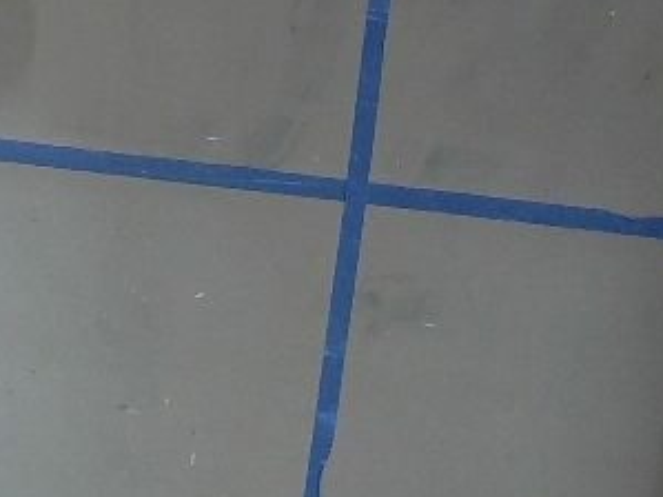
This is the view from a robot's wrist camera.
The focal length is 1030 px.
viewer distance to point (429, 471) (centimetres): 48.0
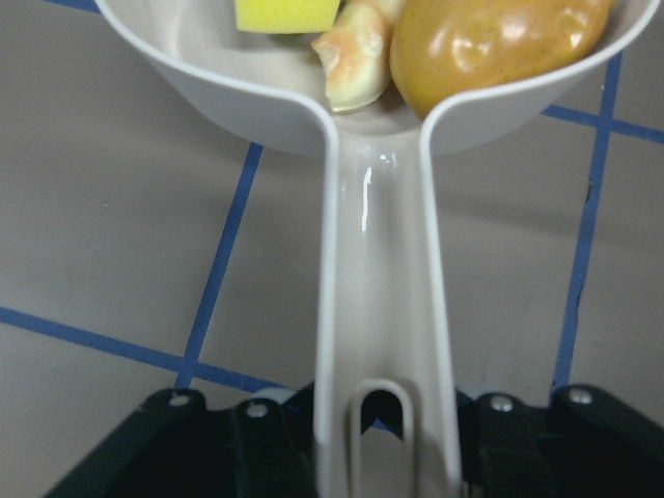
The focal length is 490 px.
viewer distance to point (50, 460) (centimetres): 30.0
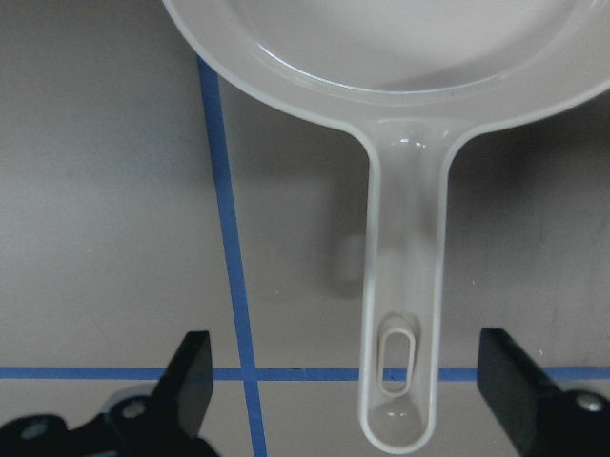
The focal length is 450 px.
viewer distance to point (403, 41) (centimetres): 21.6
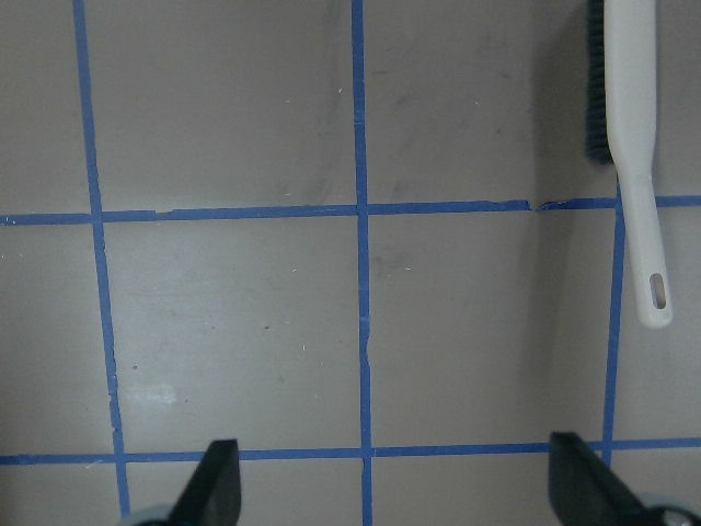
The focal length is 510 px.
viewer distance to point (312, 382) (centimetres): 49.2
